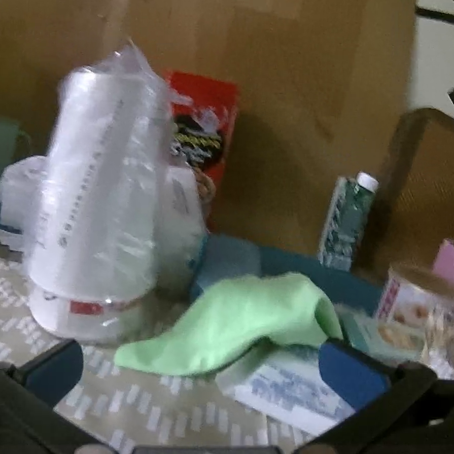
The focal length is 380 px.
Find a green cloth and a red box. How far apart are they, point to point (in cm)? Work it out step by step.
Green cloth: at (287, 309), depth: about 21.0 cm
Red box: at (206, 105), depth: about 38.6 cm
Gap across the image: about 19.7 cm
Depth gap = 38.6 - 21.0 = 17.6 cm
Straight-line distance = sqrt(gap across the image^2 + depth gap^2) = sqrt(19.7^2 + 17.6^2) = 26.4 cm
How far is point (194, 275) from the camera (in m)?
0.270
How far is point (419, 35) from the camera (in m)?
0.435
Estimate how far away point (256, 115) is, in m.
0.490
